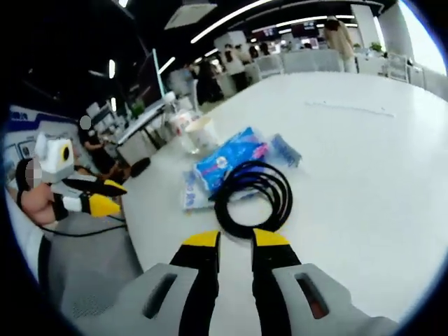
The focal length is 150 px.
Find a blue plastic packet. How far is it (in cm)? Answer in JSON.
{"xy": [245, 146], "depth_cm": 27.6}
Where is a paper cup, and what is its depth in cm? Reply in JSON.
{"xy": [201, 131], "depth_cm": 30.2}
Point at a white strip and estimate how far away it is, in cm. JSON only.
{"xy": [171, 59], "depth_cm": 340.3}
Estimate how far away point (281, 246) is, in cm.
7.6
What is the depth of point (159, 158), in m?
0.490
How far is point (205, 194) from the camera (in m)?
0.245
